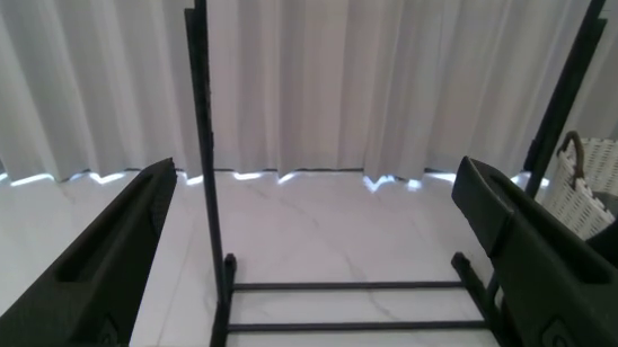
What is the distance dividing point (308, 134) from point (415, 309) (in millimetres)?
813

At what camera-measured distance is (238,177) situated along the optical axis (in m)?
1.578

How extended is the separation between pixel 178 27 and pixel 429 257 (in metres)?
1.140

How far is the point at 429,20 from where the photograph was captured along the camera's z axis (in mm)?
1349

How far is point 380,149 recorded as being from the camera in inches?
61.10

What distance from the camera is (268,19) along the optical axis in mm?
1272

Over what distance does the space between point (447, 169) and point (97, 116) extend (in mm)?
1505

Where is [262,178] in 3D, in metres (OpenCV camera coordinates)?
(-0.201, 0.024, 1.584)

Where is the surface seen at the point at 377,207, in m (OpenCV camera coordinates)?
(0.267, 0.137, 1.459)

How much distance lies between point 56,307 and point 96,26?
1444 mm

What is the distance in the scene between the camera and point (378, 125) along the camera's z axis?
1515 millimetres

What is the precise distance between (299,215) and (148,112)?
0.731 metres

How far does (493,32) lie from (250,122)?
965mm

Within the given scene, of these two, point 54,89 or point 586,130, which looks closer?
point 54,89

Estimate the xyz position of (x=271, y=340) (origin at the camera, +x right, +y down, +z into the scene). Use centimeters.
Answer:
(-9.2, 41.4, 89.3)

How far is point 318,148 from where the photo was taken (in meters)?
1.597

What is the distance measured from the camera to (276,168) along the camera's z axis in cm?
160.4

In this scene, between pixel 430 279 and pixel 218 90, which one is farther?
pixel 218 90

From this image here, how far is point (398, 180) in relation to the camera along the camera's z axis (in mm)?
1637

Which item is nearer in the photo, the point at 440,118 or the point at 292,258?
the point at 292,258

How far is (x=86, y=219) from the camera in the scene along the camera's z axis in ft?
4.097
